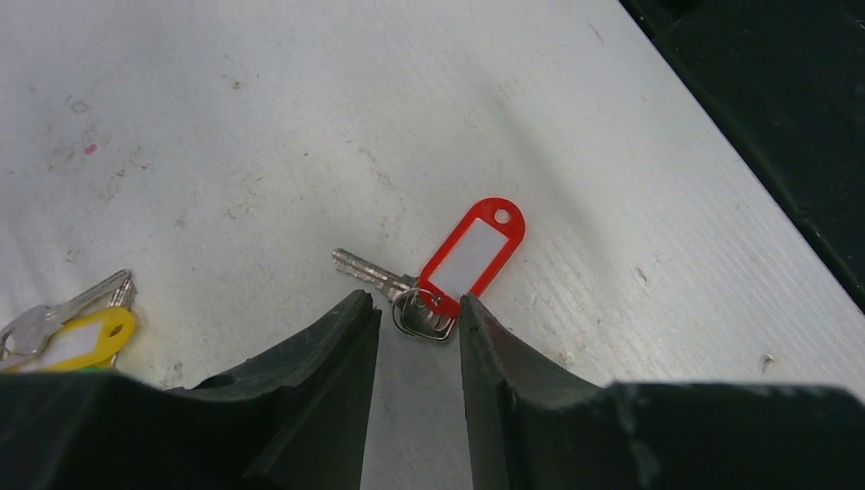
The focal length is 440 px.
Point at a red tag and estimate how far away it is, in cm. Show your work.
Pixel: (466, 262)
Endpoints: (430, 308), (513, 204)
Span in the image = √((513 - 430)² + (308 - 204)²) = 133 px
Actual span ≈ 4.9 cm
Distance = focal length · actual span / span in the image = 440 · 4.9 / 133 = 16.2 cm
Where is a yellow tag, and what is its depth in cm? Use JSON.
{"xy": [91, 337], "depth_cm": 16.7}
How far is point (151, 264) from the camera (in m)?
0.171
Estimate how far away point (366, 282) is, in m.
0.164
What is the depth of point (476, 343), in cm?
9.9
